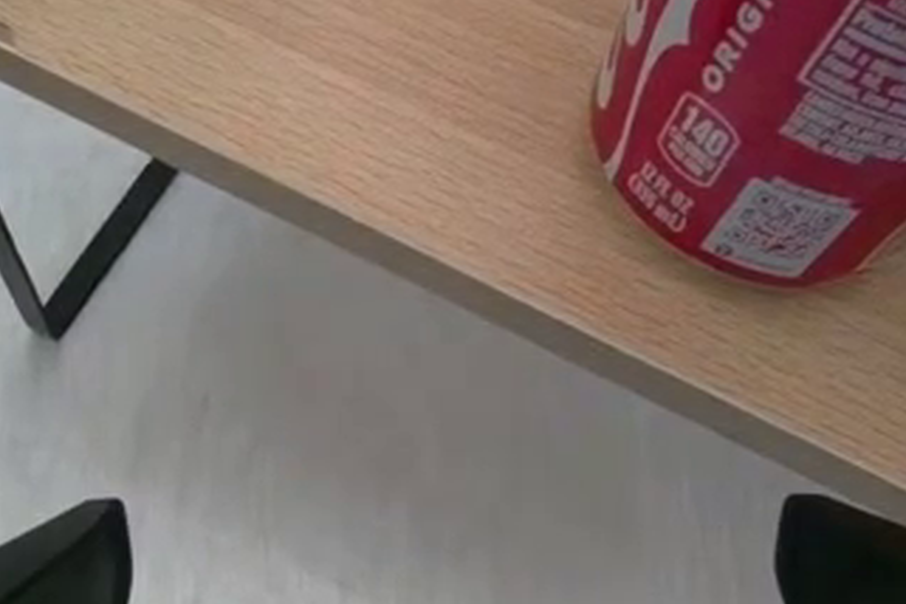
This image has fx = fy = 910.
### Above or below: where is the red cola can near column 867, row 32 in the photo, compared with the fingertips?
The red cola can near column 867, row 32 appears above the fingertips in the photo.

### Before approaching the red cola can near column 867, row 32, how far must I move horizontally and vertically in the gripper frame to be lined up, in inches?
It's 2.1 in to the right and 2.3 in up.

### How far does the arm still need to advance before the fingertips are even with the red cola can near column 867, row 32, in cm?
Still 2.9 cm.

